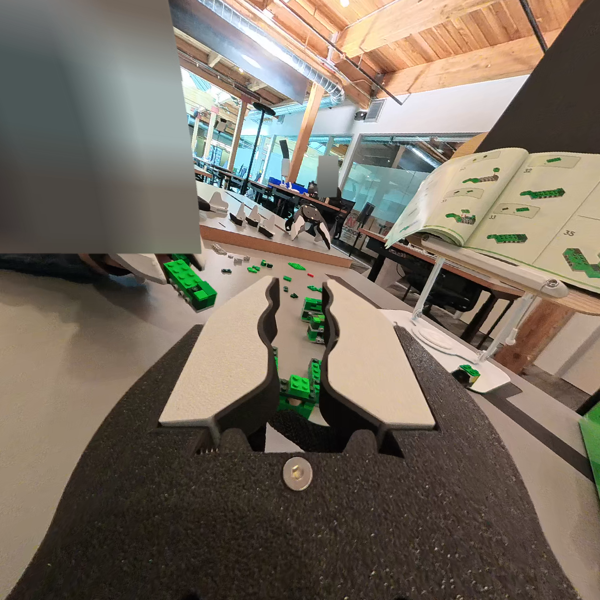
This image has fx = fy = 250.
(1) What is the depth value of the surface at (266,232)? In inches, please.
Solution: The distance between the lens and the surface at (266,232) is 26.9 inches.
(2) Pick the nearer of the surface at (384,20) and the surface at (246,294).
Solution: Depth-wise, of the surface at (384,20) and the surface at (246,294), the nearer is the surface at (246,294).
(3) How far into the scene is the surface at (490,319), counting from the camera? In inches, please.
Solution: From the lens, the surface at (490,319) is about 132.3 inches away.
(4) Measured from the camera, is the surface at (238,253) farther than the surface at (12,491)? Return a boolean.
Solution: true
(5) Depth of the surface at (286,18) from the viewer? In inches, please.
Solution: Along the camera's viewing axis, the surface at (286,18) is 156.8 inches out.
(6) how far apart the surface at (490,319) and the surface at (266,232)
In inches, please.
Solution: The 3D distance between the surface at (490,319) and the surface at (266,232) comes to 148.8 inches.
